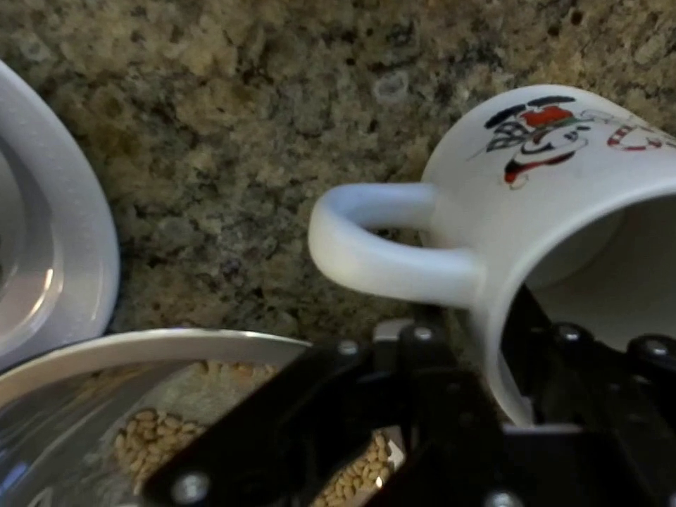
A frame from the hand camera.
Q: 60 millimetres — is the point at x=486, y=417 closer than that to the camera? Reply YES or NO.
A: NO.
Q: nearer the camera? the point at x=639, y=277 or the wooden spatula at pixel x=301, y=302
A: Not in view.
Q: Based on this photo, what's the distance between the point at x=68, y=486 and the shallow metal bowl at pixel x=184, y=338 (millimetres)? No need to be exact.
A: 126 millimetres.
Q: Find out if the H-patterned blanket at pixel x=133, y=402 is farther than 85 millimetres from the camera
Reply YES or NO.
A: Not in view.
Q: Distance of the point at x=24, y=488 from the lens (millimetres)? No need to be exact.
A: 213 millimetres.
